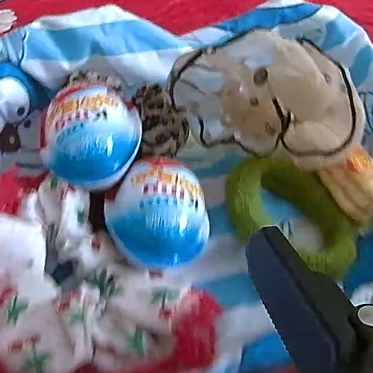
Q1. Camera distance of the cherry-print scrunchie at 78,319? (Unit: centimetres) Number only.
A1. 13.4

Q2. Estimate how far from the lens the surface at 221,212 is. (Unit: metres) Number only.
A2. 0.225

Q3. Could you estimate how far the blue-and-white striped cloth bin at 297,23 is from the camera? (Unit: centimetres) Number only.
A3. 29.2

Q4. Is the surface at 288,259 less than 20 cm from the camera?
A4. yes

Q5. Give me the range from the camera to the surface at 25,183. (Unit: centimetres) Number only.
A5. 18.4

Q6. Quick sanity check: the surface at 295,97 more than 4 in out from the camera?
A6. yes

